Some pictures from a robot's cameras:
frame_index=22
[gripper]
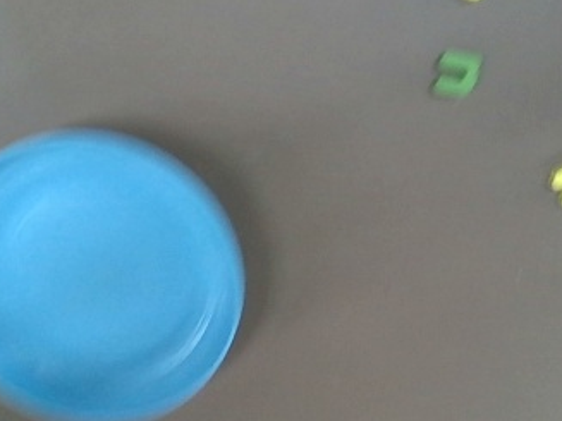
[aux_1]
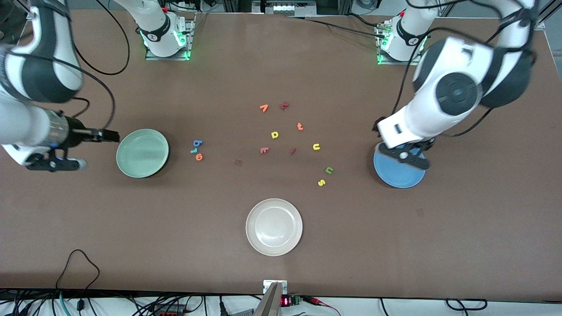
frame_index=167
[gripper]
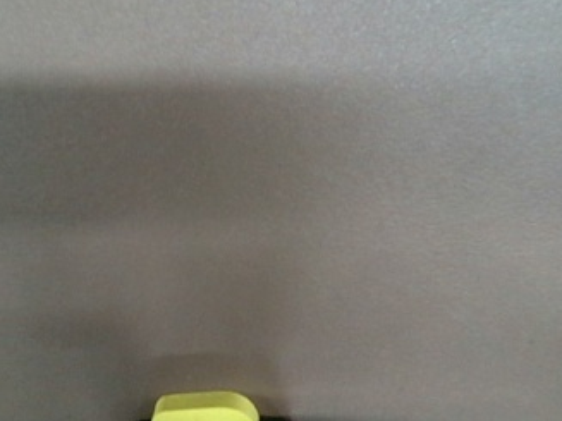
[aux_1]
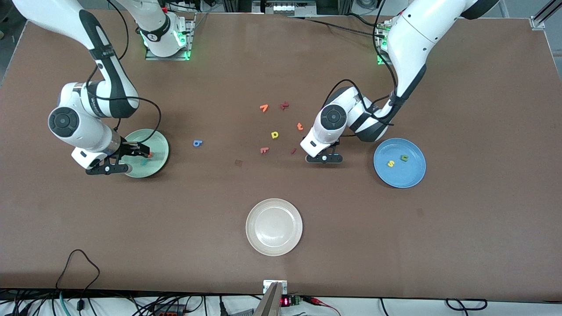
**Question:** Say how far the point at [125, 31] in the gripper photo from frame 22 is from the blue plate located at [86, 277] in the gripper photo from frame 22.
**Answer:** 16.1 cm

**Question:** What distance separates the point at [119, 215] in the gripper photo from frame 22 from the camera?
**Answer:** 42.5 cm

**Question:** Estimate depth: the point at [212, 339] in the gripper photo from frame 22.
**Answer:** 43.9 cm

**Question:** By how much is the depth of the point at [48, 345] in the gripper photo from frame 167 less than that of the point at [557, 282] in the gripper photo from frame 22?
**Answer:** 30.6 cm

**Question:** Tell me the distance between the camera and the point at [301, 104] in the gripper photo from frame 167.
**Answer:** 13.7 cm

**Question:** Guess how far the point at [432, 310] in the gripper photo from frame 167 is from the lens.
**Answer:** 15.1 cm

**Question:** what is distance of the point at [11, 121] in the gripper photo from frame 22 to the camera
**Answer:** 41.1 cm

